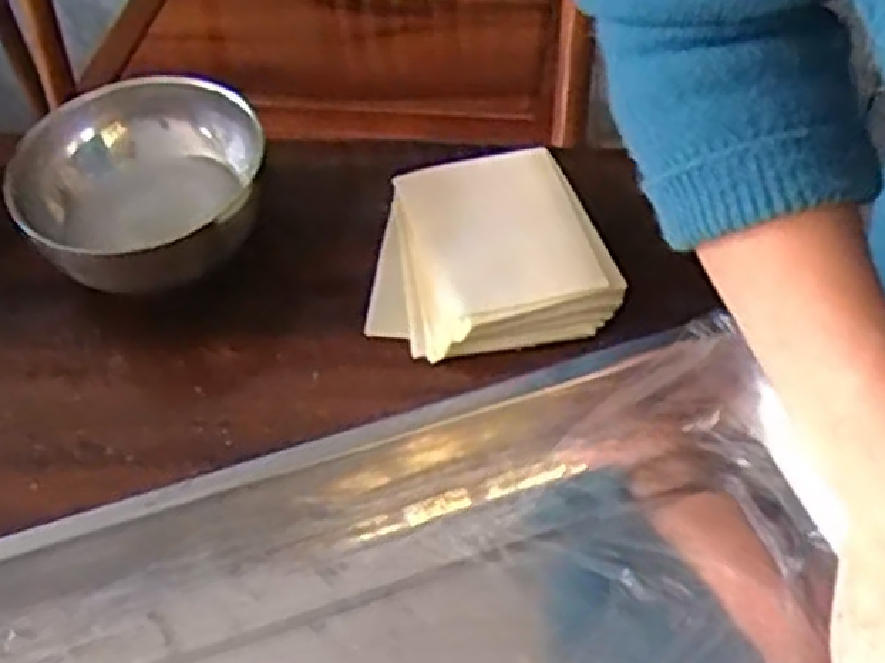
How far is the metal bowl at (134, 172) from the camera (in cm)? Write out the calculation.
Endpoints: (2, 184), (259, 184)
Real size ≈ 14.1 cm
Size in pixels = 259 − 2 = 257 px
Focal length ≈ 990 px
Distance = focal length × real size / size in pixels = 990 × 14.1 / 257 = 54.3 cm
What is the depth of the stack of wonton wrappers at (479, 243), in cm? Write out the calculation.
Endpoints: (372, 284), (628, 285)
Real size ≈ 13.6 cm
Size in pixels = √((628 − 372)² + (285 − 284)²) = 256 px
Distance = focal length × real size / size in pixels = 990 × 13.6 / 256 = 52.6 cm
